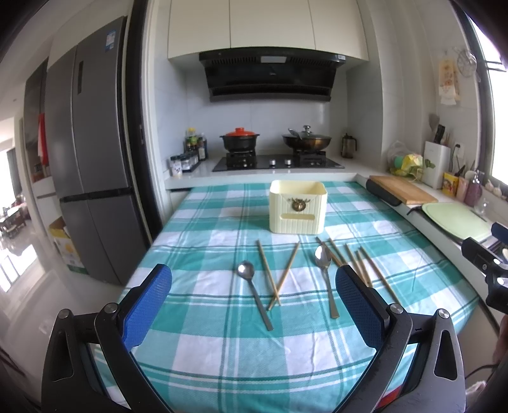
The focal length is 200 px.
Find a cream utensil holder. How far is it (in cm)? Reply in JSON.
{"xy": [297, 202], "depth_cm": 51.6}
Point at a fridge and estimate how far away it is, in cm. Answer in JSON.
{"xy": [103, 213], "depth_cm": 96.6}
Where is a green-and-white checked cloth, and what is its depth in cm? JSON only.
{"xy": [209, 355], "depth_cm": 24.4}
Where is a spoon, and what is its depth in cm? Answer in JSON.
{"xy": [246, 268], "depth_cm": 41.5}
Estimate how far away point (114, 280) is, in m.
1.218
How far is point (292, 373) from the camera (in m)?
0.208
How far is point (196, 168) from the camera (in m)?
1.154
